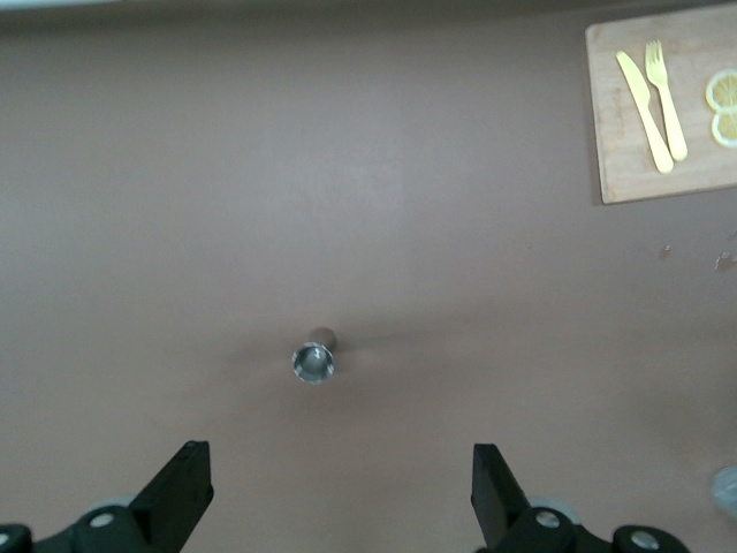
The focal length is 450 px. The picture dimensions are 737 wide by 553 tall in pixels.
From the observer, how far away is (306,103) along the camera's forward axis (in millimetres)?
600

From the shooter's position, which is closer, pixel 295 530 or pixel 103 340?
pixel 103 340

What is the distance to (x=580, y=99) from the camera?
608 mm

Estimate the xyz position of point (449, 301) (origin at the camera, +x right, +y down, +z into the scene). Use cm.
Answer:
(11.0, 2.8, 63.8)

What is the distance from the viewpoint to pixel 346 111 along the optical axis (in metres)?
0.603

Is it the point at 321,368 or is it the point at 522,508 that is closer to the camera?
the point at 522,508

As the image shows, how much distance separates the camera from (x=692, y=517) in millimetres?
690

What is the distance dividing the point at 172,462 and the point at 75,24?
2.183 ft

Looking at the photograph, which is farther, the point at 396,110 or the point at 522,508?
the point at 396,110

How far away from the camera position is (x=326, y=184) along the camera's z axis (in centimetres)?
61.4

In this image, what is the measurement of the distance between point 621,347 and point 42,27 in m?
0.909

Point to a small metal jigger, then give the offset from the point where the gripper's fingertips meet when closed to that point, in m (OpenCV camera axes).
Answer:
(313, 360), offset (-0.061, 0.033, 0.378)

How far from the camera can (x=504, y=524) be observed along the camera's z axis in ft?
0.389

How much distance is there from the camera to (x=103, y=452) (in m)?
0.651

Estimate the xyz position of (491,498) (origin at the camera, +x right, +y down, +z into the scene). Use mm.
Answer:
(35, 64, 132)

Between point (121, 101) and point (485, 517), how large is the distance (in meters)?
0.667

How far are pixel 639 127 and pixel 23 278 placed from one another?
2.856 feet

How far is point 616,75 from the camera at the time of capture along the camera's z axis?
0.588 metres
